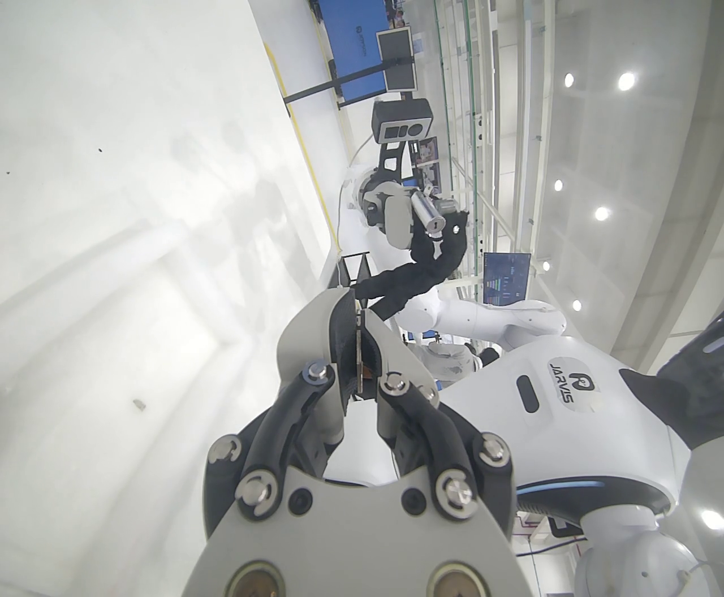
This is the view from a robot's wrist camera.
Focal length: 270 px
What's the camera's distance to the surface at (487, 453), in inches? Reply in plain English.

The surface at (487, 453) sits 2.8 in from the camera.

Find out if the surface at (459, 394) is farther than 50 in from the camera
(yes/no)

no

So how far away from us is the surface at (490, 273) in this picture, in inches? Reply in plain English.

From the lens, the surface at (490, 273) is about 162.7 in away.

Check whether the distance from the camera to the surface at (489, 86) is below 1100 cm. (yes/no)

yes

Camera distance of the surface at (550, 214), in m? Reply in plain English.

The surface at (550, 214) appears at a camera distance of 4.913 m.

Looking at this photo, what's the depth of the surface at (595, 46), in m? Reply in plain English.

The surface at (595, 46) lies at roughly 3.199 m from the camera.

